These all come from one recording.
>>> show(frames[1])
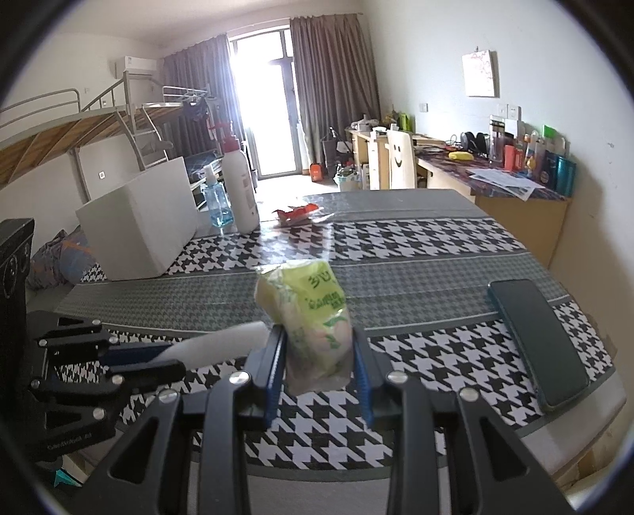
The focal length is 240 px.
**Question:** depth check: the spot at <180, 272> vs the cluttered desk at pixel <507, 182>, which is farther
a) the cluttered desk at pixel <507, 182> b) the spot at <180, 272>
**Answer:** a

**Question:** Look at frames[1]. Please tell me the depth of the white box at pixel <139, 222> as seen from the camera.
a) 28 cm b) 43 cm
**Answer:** a

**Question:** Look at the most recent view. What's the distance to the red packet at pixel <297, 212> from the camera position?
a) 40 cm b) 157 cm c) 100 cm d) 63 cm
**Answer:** a

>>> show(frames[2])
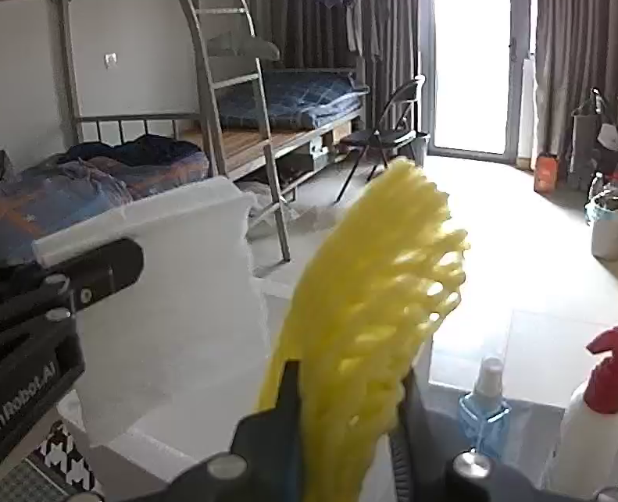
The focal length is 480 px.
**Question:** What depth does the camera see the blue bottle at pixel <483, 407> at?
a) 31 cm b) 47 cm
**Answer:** a

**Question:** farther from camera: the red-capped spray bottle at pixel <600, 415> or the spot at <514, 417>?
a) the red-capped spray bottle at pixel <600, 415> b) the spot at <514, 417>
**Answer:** b

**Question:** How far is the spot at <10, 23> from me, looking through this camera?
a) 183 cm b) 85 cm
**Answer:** a

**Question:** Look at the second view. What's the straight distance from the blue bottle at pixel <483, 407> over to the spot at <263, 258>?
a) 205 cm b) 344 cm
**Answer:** a

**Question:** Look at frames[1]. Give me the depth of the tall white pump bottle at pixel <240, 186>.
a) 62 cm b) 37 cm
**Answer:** b

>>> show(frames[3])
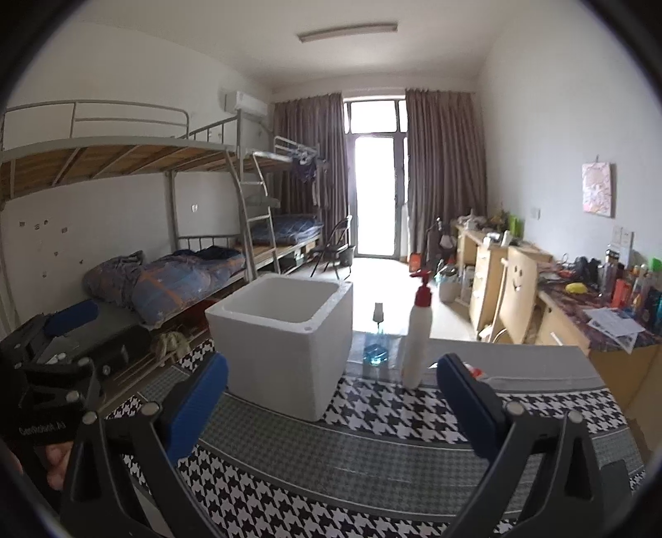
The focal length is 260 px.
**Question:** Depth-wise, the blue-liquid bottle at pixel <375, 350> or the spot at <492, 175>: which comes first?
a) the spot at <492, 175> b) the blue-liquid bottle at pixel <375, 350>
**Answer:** b

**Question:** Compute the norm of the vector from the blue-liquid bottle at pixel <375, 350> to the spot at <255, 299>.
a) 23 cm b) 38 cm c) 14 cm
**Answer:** a

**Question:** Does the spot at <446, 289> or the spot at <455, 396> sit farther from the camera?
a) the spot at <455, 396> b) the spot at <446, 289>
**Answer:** b

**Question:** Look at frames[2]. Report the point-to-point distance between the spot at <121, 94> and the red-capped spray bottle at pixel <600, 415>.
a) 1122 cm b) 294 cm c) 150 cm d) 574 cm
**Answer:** b

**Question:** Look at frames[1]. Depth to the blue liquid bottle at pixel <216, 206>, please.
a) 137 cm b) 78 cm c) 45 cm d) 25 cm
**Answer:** c

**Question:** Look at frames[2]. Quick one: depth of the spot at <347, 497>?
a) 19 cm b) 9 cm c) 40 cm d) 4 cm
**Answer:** b

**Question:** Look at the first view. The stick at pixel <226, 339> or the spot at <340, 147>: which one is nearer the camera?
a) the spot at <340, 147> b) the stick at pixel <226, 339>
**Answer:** b

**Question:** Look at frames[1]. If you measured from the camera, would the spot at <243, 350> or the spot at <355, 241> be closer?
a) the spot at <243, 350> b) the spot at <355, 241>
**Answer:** a

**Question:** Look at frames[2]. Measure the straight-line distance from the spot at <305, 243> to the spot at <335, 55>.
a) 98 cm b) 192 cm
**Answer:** b

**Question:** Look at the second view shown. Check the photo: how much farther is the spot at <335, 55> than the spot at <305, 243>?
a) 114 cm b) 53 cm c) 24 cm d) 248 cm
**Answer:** a

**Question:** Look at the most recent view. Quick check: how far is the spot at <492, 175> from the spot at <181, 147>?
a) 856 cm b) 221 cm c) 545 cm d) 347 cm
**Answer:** d

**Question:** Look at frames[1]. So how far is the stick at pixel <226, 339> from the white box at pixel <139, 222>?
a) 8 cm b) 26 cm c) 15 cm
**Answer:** b

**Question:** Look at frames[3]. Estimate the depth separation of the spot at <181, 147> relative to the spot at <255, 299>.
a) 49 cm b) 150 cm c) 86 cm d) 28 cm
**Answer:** c

